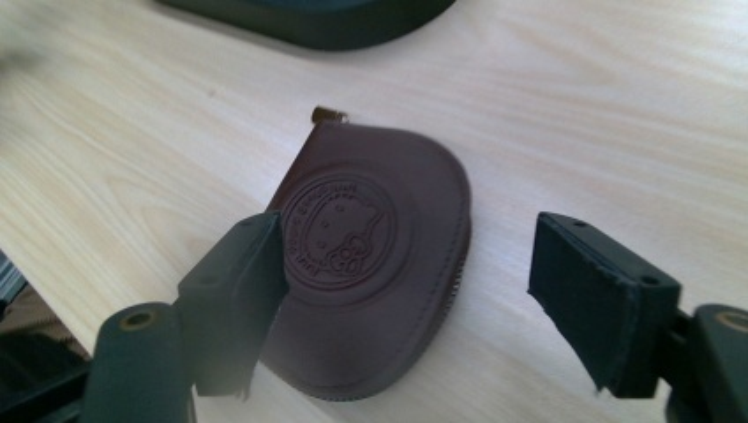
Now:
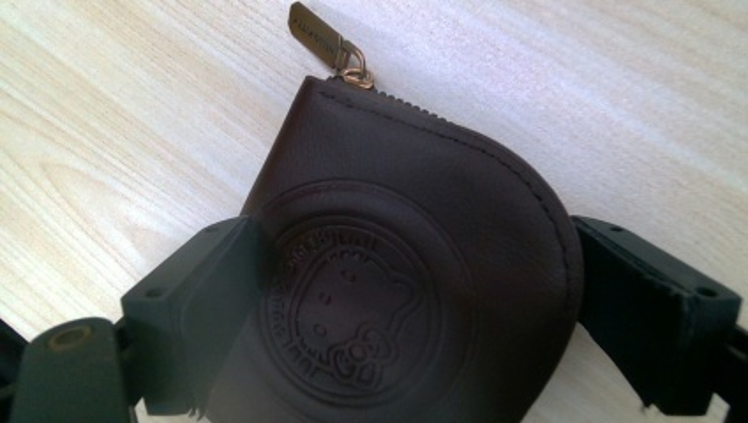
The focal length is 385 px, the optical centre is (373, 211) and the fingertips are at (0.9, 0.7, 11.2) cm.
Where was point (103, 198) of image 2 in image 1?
[176, 223]
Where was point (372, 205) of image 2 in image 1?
[353, 168]
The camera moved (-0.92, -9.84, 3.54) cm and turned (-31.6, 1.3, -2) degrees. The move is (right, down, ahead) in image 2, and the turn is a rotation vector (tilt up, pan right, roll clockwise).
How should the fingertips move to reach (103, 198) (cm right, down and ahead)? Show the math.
Match in image 1: (176, 223)
Lens distortion: small
With the camera's turn undone = (176, 223) rotated by (31.6, -1.3, 2) degrees = (136, -20)
Parallax in y = -20 − 198 = -218 px
Pixels from centre = -20 − 211 = -231 px
Depth = (focal length × move down − pixels from centre × move ahead) / parallax = (385 × (-9.84) − (-231) × 3.54) / (-218) = (-3788.4 − (-817.74)) / (-218) = -2970.66 / (-218) = 13.6 cm
Right of the camera ≈ -9.7 cm
Down from the camera ≈ -0.5 cm
From the fingertips = (right, down, depth) − fingertips = (-9.7, -0.5, 13.6) − (0.9, 0.7, 11.2) = (-10.6, -1.2, 2.4) cm
Between the fingers? no
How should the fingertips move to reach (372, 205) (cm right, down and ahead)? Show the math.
Match in image 1: (353, 168)
Lens distortion: small
With the camera's turn undone = (353, 168) rotated by (31.6, -1.3, 2) degrees = (344, -91)
Parallax in y = -91 − 205 = -296 px
Pixels from centre = -91 − 211 = -302 px
Depth = (focal length × move down − pixels from centre × move ahead) / parallax = (385 × (-9.84) − (-302) × 3.54) / (-296) = (-3788.4 − (-1069.08)) / (-296) = -2719.32 / (-296) = 9.2 cm
Right of the camera = (x − centre x) × depth / focal length = (372 − 373) × 9.2 / 385 = 0.0 cm
Down from the camera = (y − centre y) × depth / focal length = (205 − 211) × 9.2 / 385 = -0.1 cm
From the fingertips = (right, down, depth) − fingertips = (0.0, -0.1, 9.2) − (0.9, 0.7, 11.2) = (-0.9, -0.8, -2.0) cm
Between the fingers? maybe
